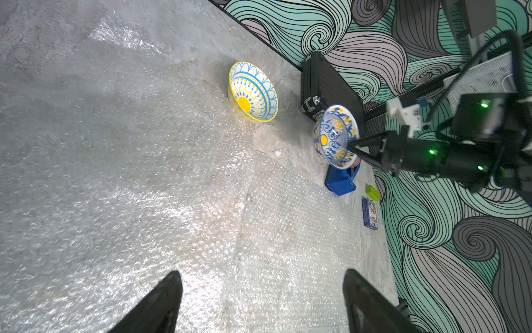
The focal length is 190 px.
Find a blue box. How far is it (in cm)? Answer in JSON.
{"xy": [368, 205], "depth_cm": 66.6}
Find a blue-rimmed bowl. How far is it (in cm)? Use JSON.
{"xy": [335, 128], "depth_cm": 40.7}
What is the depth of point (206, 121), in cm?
34.5
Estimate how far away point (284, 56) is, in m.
0.62
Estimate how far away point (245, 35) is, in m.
0.49
